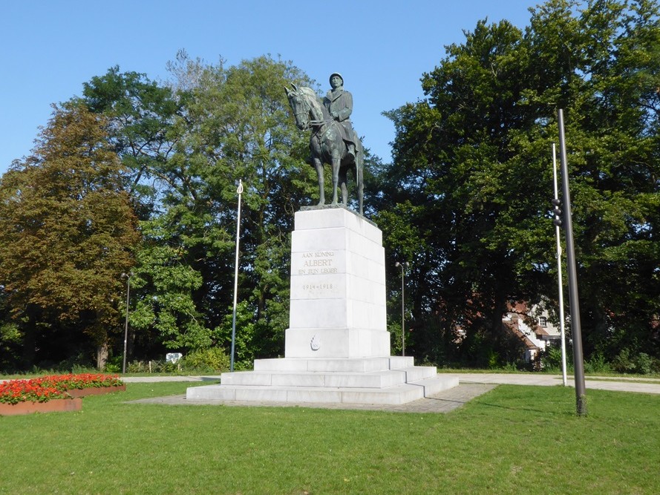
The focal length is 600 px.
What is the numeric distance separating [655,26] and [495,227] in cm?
1363

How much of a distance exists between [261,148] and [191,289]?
9.92 metres

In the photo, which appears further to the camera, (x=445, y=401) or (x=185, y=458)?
(x=445, y=401)

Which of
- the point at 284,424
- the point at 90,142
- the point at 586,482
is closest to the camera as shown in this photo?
the point at 586,482

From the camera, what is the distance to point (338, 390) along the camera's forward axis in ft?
43.4

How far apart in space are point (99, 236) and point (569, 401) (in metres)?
28.3

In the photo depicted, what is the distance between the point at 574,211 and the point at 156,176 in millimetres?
26291

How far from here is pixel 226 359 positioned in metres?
35.0

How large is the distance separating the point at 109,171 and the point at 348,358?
2715cm

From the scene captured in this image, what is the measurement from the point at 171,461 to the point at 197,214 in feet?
105

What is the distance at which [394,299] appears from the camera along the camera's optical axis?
1471 inches

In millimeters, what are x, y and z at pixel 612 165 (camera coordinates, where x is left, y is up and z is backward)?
(-14293, 4164, -30025)

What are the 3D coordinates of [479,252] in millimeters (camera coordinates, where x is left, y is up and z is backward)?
(-8069, -280, -32185)

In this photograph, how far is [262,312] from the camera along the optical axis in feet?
119

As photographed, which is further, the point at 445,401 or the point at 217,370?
the point at 217,370

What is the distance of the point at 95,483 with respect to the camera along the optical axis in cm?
635

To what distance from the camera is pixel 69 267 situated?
32962 mm

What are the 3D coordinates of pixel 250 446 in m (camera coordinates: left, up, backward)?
(1.08, -2.70, -8.12)

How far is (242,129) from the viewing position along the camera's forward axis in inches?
1489

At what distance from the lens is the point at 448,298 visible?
3844 centimetres

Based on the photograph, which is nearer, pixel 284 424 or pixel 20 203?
pixel 284 424

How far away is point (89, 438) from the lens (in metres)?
8.91

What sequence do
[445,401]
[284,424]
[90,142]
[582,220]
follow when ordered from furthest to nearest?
1. [90,142]
2. [582,220]
3. [445,401]
4. [284,424]
